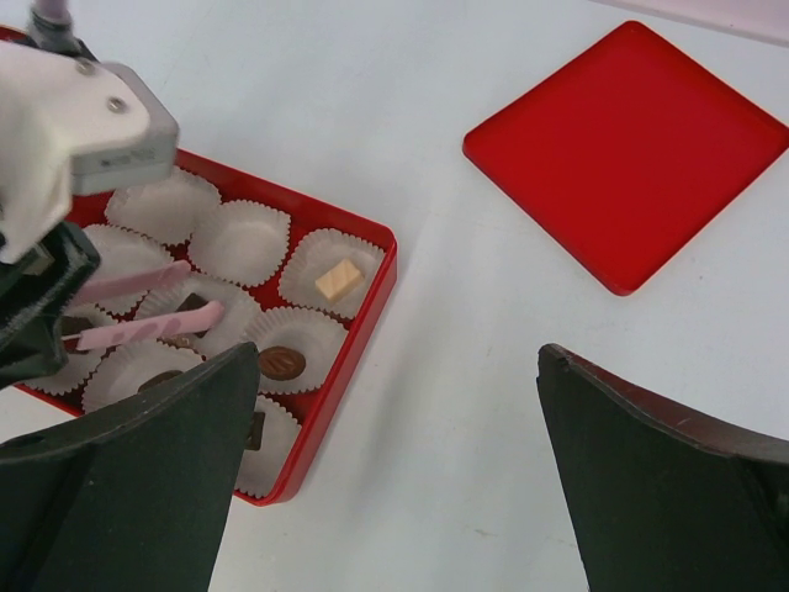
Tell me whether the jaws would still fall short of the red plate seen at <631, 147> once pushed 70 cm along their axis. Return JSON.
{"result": false}
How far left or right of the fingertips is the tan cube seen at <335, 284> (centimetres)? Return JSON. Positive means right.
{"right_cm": -4.8}
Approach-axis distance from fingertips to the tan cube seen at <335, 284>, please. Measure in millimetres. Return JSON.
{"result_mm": 164}
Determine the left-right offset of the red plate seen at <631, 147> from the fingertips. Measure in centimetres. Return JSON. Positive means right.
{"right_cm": 21.5}
